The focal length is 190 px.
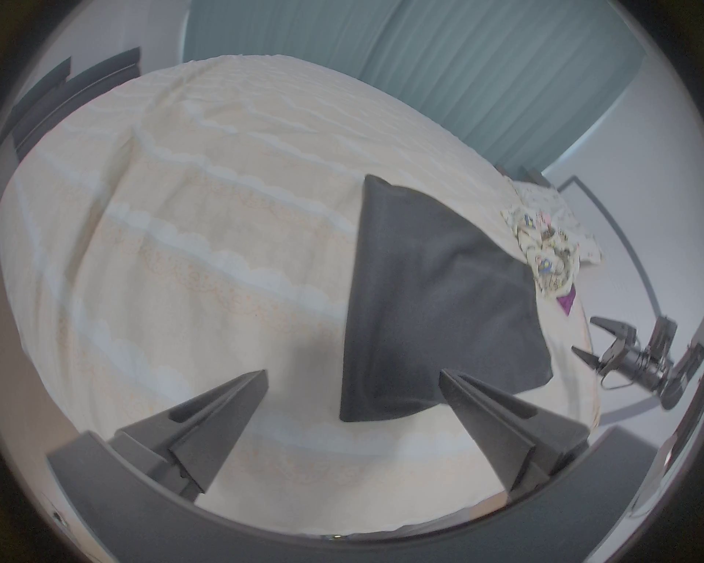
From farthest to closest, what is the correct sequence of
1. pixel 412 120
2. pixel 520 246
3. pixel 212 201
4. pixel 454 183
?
pixel 412 120 → pixel 520 246 → pixel 454 183 → pixel 212 201

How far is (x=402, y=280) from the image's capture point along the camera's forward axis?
0.425 feet

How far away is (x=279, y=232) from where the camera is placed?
5.08 inches

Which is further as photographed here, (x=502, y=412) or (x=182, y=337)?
(x=182, y=337)

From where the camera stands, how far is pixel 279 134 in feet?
0.605

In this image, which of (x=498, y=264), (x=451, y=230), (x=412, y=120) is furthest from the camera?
(x=412, y=120)

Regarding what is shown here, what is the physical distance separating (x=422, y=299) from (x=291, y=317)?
8.9 cm

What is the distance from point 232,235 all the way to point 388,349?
125 millimetres

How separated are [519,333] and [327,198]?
259 millimetres

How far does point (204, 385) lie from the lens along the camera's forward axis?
0.071 m

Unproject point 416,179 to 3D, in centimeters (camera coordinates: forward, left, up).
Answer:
(25.9, -9.9, 15.6)

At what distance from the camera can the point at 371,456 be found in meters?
0.086

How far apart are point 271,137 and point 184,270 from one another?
0.182 metres

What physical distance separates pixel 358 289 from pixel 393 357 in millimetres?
47

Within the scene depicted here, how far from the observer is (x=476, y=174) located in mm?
509

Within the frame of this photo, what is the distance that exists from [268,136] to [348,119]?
0.194 m

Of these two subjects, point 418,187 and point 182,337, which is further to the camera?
point 418,187

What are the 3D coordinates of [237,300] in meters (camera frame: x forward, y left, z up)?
(0.098, 0.065, -0.010)

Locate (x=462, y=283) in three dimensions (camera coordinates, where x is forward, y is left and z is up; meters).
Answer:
(0.154, -0.098, -0.002)

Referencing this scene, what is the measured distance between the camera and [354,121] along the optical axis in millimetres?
292

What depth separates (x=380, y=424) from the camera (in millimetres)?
96

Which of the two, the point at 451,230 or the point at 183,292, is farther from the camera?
the point at 451,230

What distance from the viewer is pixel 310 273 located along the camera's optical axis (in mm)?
124
